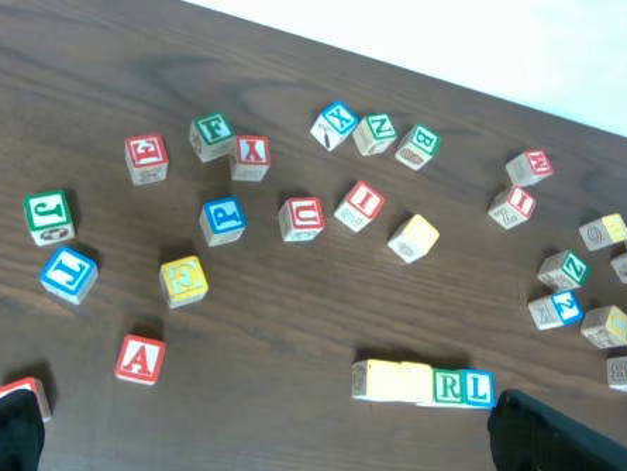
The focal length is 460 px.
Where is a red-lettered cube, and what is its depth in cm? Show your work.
Location: (141, 354)
Edges: (135, 381), (145, 338)
Span in the image = √((145 − 135)² + (381 − 338)²) = 44 px
Actual span ≈ 3.1 cm
Distance from the camera = focal length × actual span / span in the image = 460 × 3.1 / 44 = 32.4 cm
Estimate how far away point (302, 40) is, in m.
0.512
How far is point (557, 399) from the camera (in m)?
0.448
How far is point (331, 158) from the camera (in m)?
0.470
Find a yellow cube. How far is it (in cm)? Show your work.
Location: (182, 279)
Edges: (177, 261), (190, 302)
Span in the image = √((190 − 177)² + (302 − 261)²) = 43 px
Actual span ≈ 3.4 cm
Distance from the camera = focal length × actual span / span in the image = 460 × 3.4 / 43 = 36.4 cm
